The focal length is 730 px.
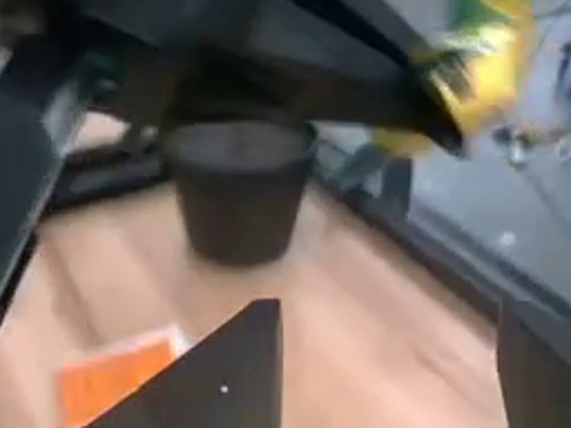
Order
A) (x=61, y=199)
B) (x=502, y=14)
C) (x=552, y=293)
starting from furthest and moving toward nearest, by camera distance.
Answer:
(x=552, y=293) → (x=61, y=199) → (x=502, y=14)

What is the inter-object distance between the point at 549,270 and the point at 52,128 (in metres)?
1.989

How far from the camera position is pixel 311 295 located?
0.527m

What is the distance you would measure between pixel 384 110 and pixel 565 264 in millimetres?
1966

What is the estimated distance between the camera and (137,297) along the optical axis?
52.0 centimetres

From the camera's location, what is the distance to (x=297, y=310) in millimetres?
513

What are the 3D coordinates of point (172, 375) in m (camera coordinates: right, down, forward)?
(-0.012, 0.017, 0.078)

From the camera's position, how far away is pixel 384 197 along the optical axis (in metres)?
0.672

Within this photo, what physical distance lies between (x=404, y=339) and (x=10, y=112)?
40.4 cm

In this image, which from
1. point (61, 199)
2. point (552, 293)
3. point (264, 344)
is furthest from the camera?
point (552, 293)

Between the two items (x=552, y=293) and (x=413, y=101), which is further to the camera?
(x=552, y=293)

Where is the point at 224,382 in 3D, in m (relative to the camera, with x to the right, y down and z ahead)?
(-0.006, 0.018, 0.076)

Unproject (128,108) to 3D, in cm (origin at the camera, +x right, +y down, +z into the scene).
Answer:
(-3.4, -2.3, 15.9)

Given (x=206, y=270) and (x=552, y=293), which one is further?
(x=552, y=293)

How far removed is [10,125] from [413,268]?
1.529 feet

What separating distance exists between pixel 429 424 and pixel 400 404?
0.073ft

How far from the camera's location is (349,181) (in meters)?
0.621

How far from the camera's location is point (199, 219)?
1.727 ft

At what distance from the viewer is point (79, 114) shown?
0.479 ft

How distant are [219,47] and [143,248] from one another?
43.4 cm

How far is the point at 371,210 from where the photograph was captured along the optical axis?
60.0cm

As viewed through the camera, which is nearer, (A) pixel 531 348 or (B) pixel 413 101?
(A) pixel 531 348

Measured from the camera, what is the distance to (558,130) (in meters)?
2.725
